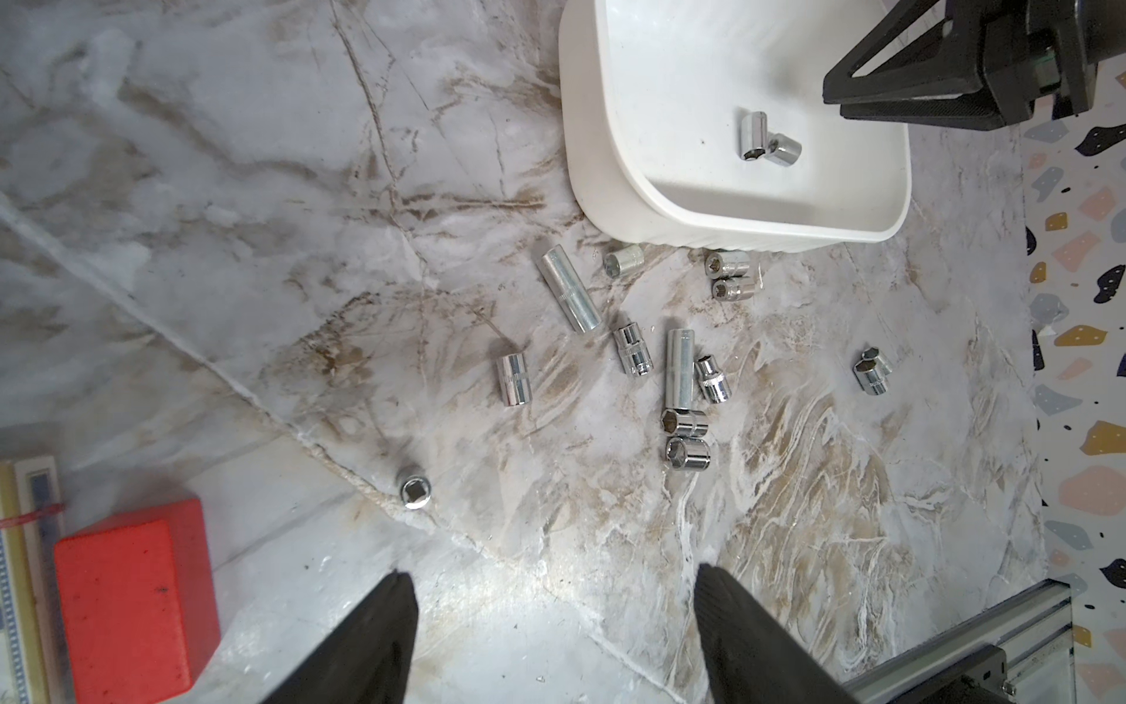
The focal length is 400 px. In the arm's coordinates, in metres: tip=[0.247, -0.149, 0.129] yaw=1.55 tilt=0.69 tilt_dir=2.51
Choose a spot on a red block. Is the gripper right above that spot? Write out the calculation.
Red block: pixel (134, 596)
Going straight down, the gripper lands at: (456, 490)
Gap right in the picture: about -0.111 m
Gap up in the picture: about -0.018 m
Picture right, in the arm's axes = (cos(yaw), sin(yaw)) = (cos(1.55), sin(1.55)) = (0.021, 1.000)
Picture up, in the arm's axes = (-sin(yaw), cos(yaw)) = (-1.000, 0.021)
Move = gap right * picture right + gap up * picture up = -0.111 * (0.021, 1.000) + (-0.018) * (-1.000, 0.021) = (0.016, -0.111) m
New position = tip + move = (0.247, -0.149) + (0.016, -0.111) = (0.263, -0.260) m
Distance to move = sqrt(0.016^2 + (-0.111)^2) = 0.112 m
Lined up (within 0.02 m)? 0.112 >= 0.02, so no
